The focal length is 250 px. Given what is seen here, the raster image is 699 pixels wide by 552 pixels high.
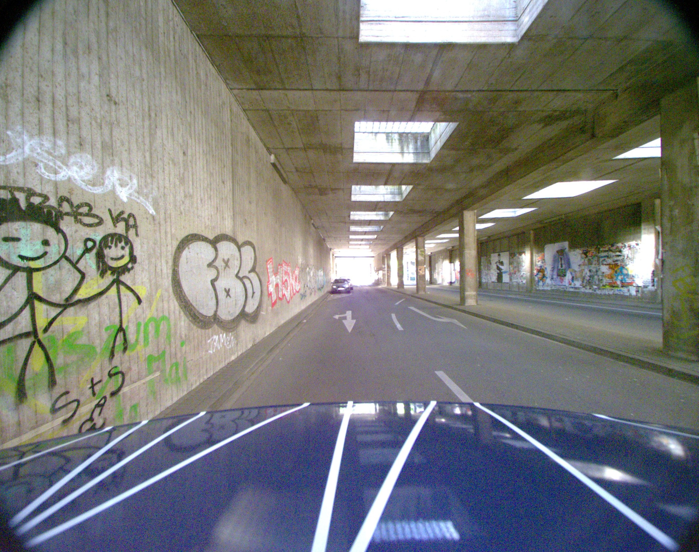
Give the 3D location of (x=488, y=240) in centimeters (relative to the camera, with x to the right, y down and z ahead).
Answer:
(1288, -356, 2302)

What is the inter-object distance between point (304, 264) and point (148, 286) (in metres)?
9.46

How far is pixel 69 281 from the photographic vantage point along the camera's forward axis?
189 centimetres

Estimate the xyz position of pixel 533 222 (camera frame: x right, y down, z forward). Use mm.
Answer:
(12267, -3792, 16544)

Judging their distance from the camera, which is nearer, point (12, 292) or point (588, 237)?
point (12, 292)

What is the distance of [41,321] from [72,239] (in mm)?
640

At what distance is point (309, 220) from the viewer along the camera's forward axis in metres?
13.8

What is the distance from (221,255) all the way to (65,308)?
2348 millimetres

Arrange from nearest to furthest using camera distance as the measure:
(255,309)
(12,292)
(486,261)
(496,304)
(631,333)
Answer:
(12,292) < (255,309) < (631,333) < (496,304) < (486,261)

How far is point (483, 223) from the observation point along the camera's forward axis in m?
16.2

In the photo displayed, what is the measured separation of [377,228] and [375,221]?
386cm

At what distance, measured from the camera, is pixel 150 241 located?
105 inches

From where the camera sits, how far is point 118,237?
90.1 inches

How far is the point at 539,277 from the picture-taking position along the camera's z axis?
1717 centimetres

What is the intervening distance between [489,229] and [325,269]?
1401 centimetres

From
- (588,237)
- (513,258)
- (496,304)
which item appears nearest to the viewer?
(496,304)

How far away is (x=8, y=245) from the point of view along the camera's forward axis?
1.54 m

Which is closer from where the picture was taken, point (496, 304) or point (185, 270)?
point (185, 270)

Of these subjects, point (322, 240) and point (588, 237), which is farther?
point (322, 240)

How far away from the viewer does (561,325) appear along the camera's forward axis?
694 cm

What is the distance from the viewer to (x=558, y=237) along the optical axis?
51.1 feet

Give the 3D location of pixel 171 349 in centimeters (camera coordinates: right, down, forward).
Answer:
(-214, 84, 292)

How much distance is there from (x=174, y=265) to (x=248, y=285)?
2246mm
